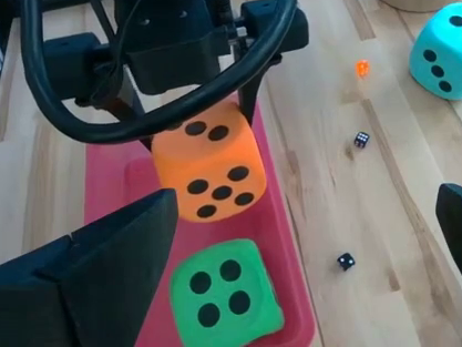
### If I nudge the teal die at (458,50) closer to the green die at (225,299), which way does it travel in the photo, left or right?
left

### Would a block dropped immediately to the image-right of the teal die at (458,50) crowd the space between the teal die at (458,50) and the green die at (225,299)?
no

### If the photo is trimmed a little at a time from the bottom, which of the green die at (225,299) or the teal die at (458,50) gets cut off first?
the green die

